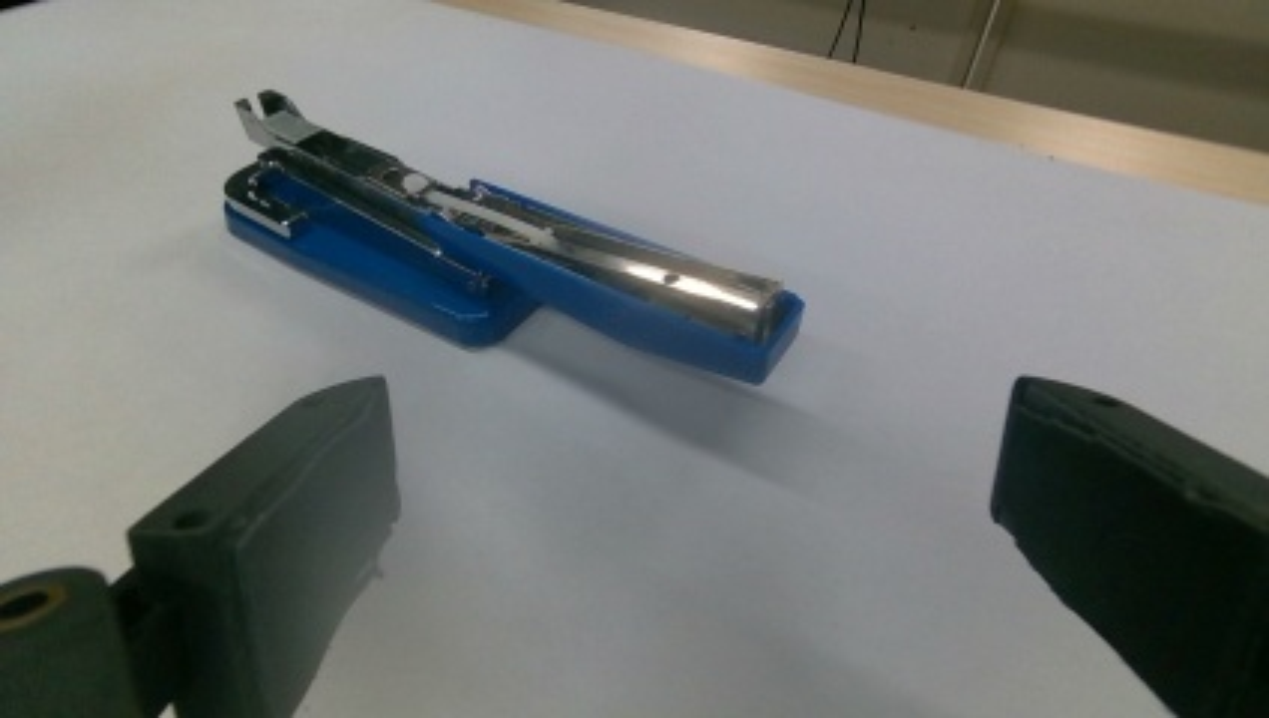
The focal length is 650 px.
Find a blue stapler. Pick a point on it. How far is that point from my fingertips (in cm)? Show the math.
Where the fingertips would meet: at (684, 396), depth: about 11.2 cm
Blue stapler: at (456, 255), depth: about 19.8 cm
Forward = object depth - fingertip depth = 19.8 - 11.2 = 8.6 cm
Right of the fingertips: about -6.3 cm
Down from the fingertips: about -3.8 cm
Total distance = sqrt(forward^2 + right^2 + down^2) = sqrt(8.6^2 + (-6.3)^2 + (-3.8)^2) = 11.3 cm
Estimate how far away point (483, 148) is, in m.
0.28
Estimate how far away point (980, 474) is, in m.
0.17
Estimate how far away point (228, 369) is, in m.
0.19
